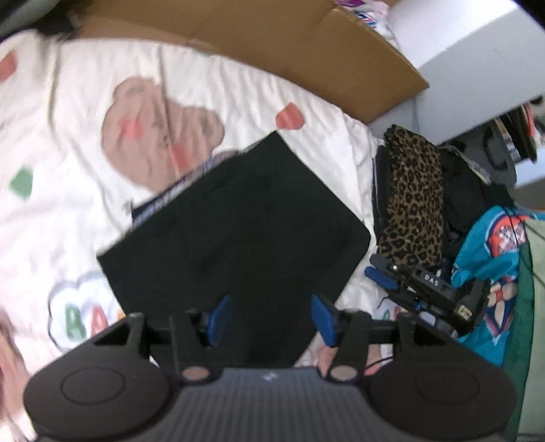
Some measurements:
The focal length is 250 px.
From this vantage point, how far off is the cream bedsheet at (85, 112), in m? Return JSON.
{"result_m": 0.257}
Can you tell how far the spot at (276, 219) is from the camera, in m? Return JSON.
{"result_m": 0.343}
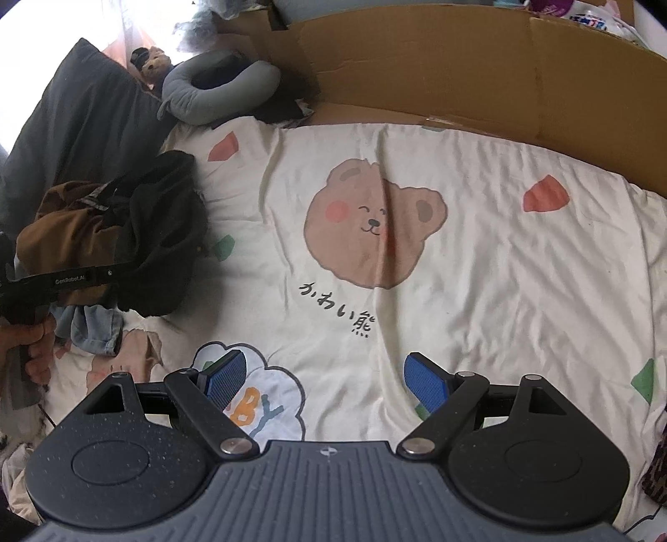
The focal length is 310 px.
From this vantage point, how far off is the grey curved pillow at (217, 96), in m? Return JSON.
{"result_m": 0.544}
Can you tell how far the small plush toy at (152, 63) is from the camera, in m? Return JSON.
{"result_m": 0.555}
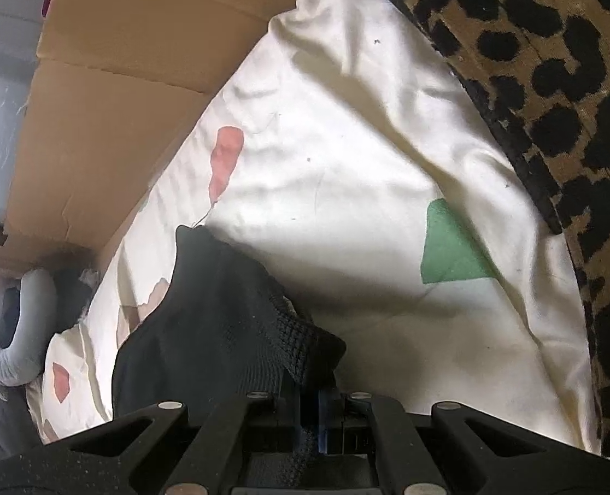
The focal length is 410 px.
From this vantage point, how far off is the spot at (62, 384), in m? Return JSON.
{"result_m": 0.606}
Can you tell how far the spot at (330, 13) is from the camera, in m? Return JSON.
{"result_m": 0.249}
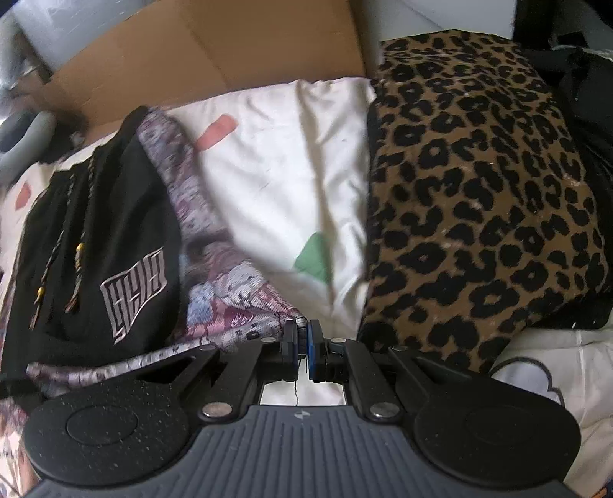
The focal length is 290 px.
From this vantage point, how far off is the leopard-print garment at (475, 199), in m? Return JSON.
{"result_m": 0.156}
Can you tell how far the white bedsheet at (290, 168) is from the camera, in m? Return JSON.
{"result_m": 0.268}
